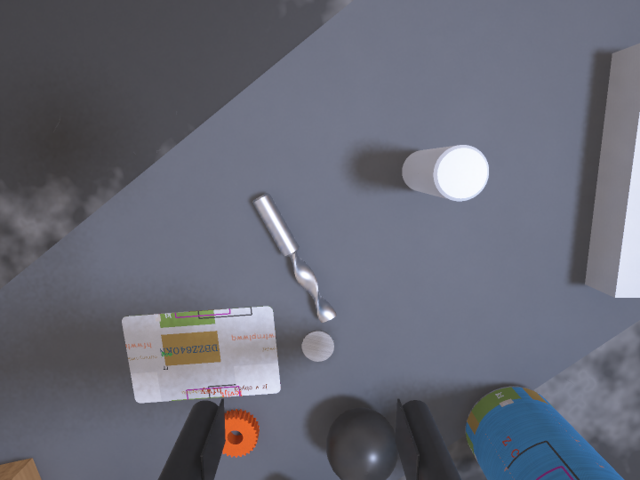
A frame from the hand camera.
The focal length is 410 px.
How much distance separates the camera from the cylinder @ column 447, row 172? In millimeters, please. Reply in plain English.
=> The cylinder @ column 447, row 172 has a depth from the camera of 158 mm.
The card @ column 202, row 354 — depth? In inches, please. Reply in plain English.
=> Looking through the camera, the card @ column 202, row 354 is about 9.3 in away.
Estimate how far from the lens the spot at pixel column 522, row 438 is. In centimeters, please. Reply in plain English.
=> The depth of the spot at pixel column 522, row 438 is 19.9 cm.
